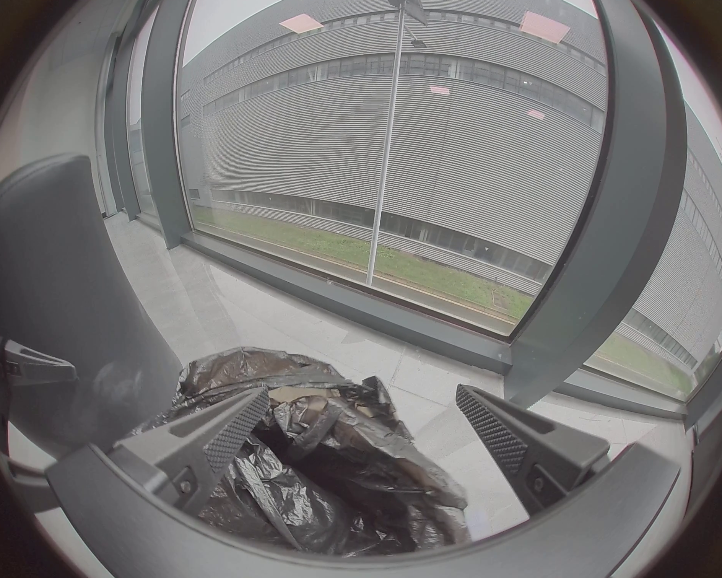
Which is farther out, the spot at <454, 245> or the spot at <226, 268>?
spot at <226, 268>
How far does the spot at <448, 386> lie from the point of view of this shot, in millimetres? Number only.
383
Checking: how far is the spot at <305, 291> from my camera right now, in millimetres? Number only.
534
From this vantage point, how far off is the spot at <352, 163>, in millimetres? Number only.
396
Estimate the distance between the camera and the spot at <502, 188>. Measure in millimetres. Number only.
300
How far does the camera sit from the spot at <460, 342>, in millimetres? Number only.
424
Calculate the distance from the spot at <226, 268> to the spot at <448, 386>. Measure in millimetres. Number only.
792
